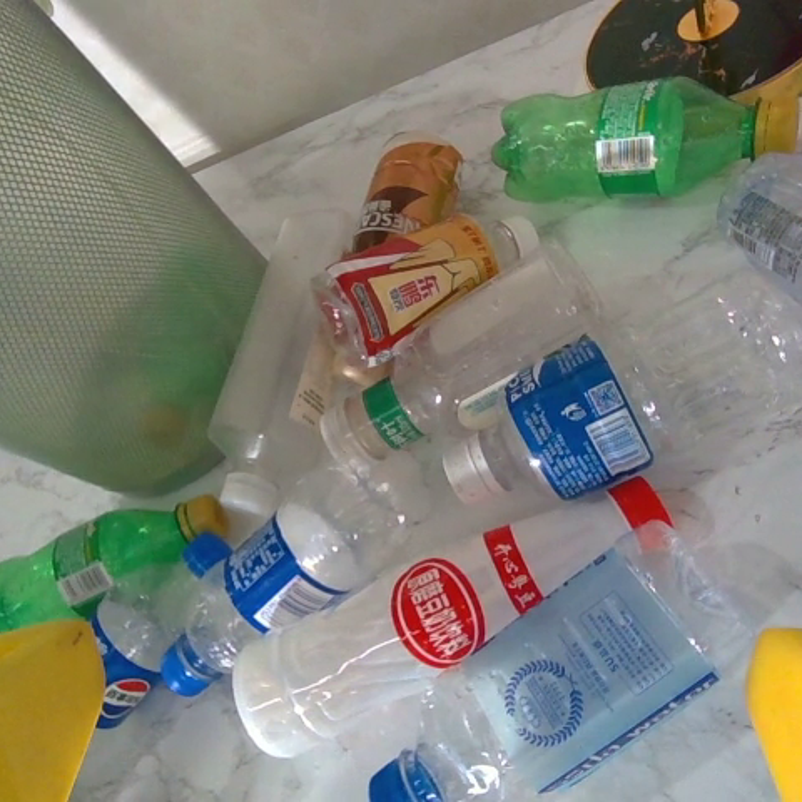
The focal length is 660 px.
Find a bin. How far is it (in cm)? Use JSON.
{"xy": [71, 251], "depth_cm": 32.4}
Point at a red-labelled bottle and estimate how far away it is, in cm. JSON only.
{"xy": [438, 619], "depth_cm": 27.3}
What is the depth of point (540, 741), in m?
0.23
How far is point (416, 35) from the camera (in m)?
0.56
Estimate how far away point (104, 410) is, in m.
0.36
